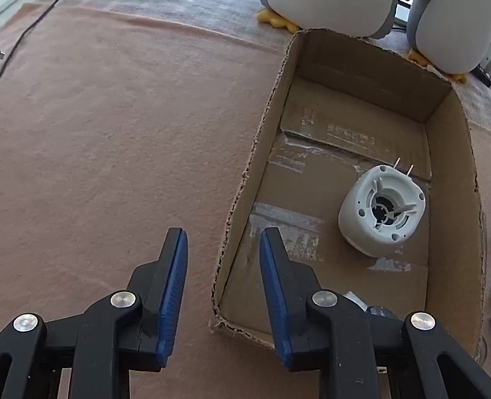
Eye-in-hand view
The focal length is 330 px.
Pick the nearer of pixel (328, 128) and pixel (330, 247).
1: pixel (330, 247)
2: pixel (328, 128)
1
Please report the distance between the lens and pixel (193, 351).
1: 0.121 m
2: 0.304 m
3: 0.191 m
3
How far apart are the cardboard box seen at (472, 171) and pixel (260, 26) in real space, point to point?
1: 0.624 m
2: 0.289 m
2
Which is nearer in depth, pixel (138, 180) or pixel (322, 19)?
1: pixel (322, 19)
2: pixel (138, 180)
2
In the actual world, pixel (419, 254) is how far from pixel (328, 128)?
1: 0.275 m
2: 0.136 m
2
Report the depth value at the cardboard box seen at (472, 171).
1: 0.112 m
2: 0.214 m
2
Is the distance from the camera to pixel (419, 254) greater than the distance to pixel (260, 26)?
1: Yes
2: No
2
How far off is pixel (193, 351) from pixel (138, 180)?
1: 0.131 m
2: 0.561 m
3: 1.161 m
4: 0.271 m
1
